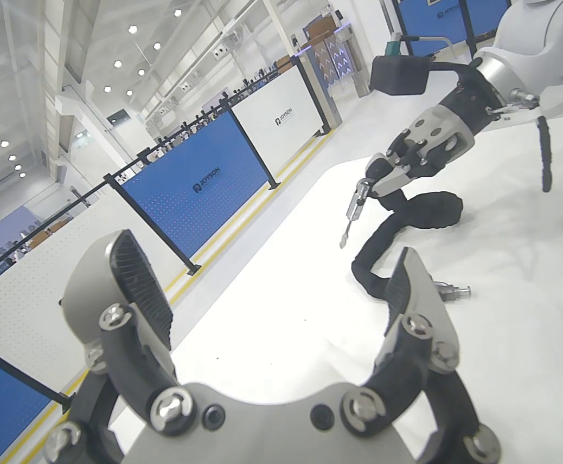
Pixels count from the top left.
Question: Camera distance of the lock at column 424, row 211? Give it in m.
Answer: 0.37

Question: Camera distance of the surface at column 86, row 148? Give it in m.
Answer: 4.80

Question: Camera distance of the surface at column 348, row 363? Give it in m.
Answer: 0.30

Question: Camera distance of the surface at column 243, row 74? Give it in m.
Answer: 4.77

Question: Camera distance of the surface at column 128, row 432? Give it in m.
Answer: 0.37

